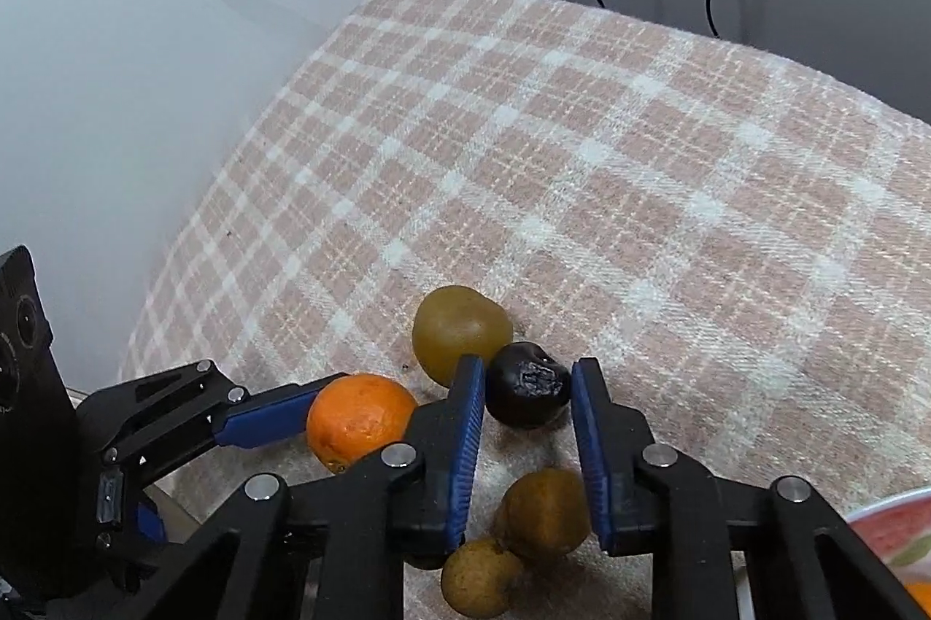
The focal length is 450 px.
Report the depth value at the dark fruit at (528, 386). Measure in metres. 0.12 m
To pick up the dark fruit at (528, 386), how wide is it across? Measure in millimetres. 25 mm
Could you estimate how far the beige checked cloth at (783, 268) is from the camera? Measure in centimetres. 13 cm
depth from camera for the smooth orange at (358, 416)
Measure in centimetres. 12 cm
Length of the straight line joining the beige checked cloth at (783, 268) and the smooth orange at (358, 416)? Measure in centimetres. 14 cm
